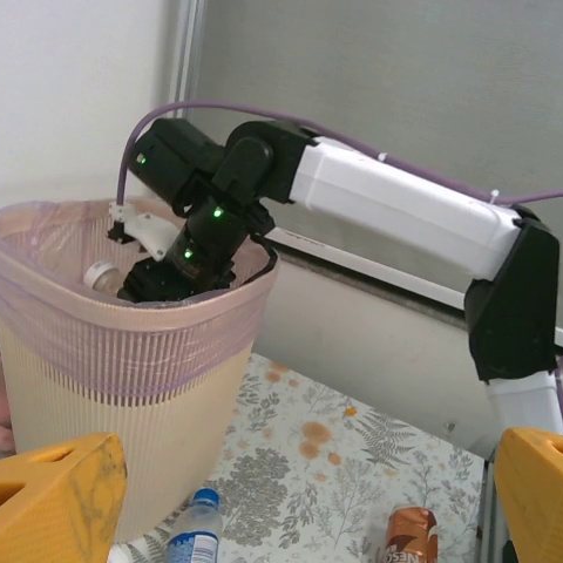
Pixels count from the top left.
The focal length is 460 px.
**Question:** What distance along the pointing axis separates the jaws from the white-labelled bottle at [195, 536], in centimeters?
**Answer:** About 23.2 centimeters along the axis.

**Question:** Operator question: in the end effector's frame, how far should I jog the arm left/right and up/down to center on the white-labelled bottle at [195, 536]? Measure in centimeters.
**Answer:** Shift 10.9 centimeters left and 35.1 centimeters down.

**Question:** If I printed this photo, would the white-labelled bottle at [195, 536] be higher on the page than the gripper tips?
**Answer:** No.

